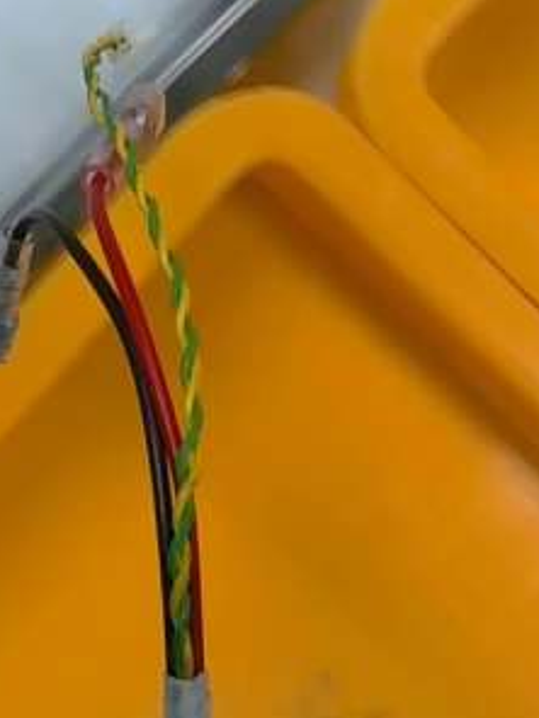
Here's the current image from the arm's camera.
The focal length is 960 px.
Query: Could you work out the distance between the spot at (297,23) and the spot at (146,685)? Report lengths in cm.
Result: 20.2
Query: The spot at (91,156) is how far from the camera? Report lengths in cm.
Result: 24.5
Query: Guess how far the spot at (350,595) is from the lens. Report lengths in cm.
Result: 29.8
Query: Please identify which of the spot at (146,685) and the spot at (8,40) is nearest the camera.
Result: spot at (8,40)
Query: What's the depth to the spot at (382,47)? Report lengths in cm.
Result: 20.2
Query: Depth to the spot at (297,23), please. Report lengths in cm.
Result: 26.2
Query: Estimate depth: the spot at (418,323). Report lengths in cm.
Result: 26.1
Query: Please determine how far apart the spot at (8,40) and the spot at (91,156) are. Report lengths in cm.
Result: 4.0
